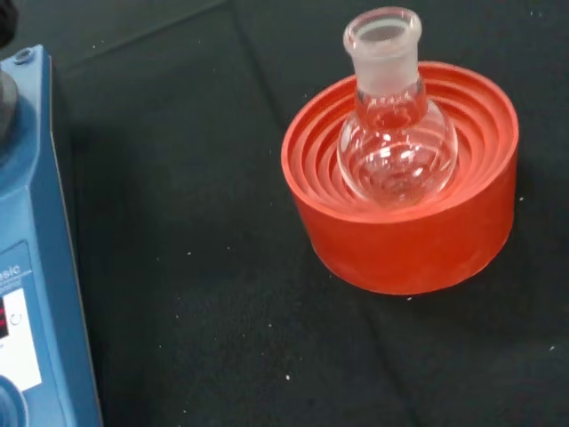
The picture puts the spot at pixel (349,21) at a depth of 0.38 metres.
The spot at pixel (349,92) has a depth from the camera of 0.25 metres.
Along the camera's viewing axis, the spot at pixel (165,391) is 0.23 metres out.
The spot at pixel (390,321) is at a depth of 0.22 metres.
